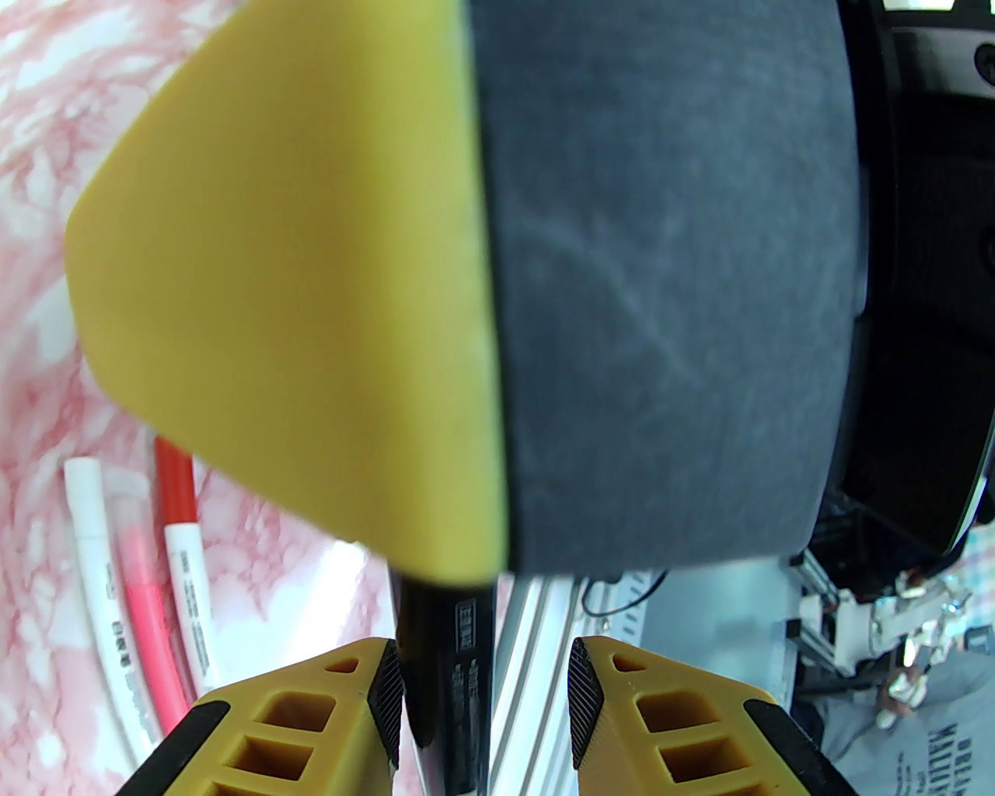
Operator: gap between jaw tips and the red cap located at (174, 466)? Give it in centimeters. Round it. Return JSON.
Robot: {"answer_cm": 15}
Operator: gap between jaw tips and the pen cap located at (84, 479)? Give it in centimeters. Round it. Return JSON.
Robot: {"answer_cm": 16}
